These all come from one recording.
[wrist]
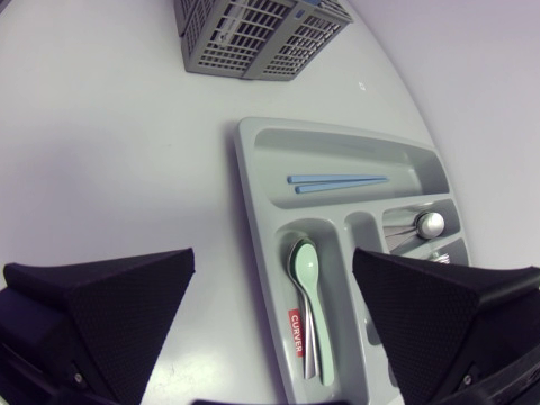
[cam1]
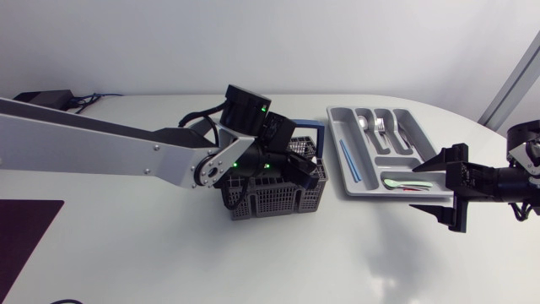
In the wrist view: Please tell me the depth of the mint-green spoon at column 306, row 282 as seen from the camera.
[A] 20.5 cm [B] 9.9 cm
[A] 20.5 cm
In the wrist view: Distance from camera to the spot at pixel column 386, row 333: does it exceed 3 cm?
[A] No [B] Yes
[B] Yes
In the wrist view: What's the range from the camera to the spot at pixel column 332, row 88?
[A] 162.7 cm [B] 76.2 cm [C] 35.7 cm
[C] 35.7 cm
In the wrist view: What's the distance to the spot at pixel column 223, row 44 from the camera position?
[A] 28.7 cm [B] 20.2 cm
[B] 20.2 cm
